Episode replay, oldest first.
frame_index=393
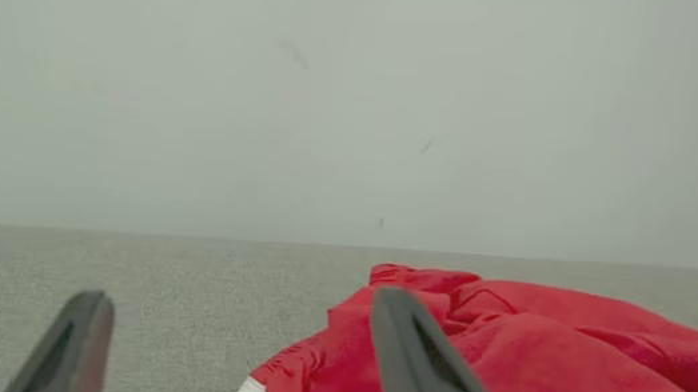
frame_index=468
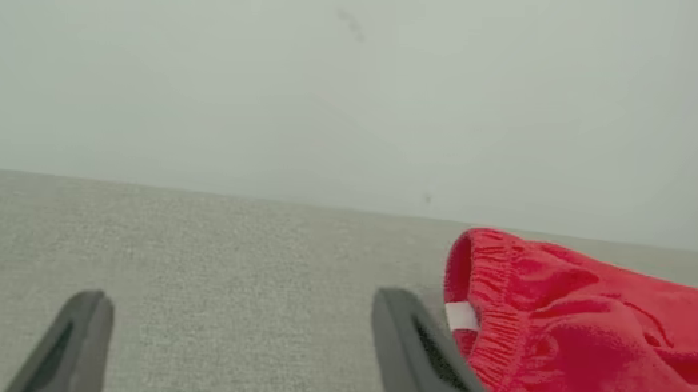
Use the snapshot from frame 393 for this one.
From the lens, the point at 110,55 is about 600 mm away.
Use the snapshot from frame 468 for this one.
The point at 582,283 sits 284 mm from the camera.
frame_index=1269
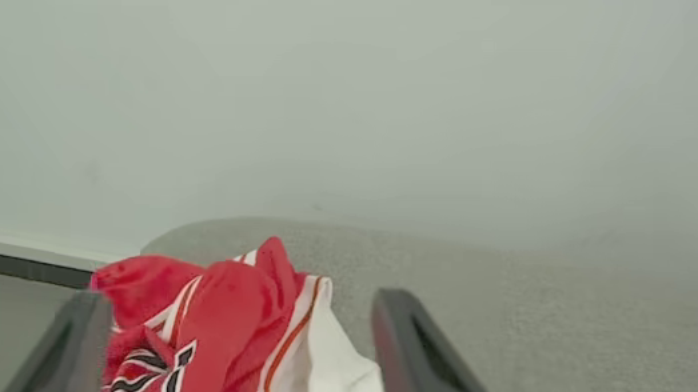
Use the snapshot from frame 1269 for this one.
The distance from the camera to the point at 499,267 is 444 mm.
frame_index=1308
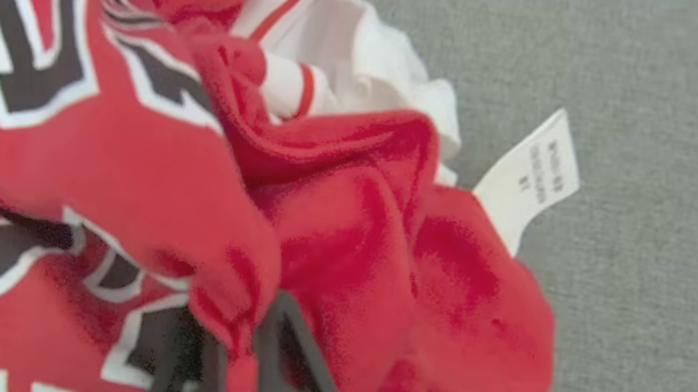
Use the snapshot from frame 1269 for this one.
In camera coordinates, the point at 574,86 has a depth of 627 mm.
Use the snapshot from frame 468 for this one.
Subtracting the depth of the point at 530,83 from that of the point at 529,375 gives -487 mm.
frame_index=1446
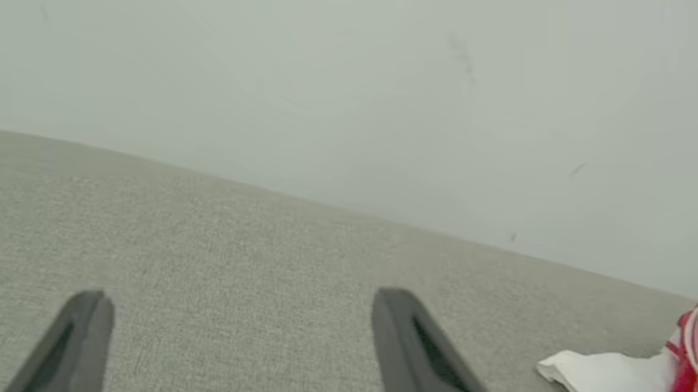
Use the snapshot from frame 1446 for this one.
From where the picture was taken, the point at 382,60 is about 681 mm away.
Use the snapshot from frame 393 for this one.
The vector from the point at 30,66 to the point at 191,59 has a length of 153 mm.
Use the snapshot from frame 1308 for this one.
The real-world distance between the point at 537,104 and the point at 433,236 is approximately 89 mm.
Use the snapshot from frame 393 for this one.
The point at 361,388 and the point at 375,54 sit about 496 mm from each other.
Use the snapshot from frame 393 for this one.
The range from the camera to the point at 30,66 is 583 mm.
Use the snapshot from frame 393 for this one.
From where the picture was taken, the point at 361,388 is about 222 mm away.
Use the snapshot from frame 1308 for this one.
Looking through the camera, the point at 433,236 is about 146 mm away.
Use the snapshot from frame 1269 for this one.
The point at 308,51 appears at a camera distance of 626 mm.
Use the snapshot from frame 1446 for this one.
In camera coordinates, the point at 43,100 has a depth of 671 mm.
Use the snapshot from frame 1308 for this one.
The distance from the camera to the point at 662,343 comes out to 180 mm.
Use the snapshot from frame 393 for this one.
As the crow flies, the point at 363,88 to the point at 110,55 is 254 mm.
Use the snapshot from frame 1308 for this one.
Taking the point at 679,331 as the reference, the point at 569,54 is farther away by 50 mm.
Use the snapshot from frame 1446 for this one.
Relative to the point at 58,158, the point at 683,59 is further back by 290 mm.
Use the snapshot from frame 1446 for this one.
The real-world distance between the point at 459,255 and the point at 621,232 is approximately 412 mm.
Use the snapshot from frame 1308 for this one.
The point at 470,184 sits 196 mm from the camera.
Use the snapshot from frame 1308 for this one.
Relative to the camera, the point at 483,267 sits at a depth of 147 mm.
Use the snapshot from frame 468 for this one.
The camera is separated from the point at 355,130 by 711 mm.
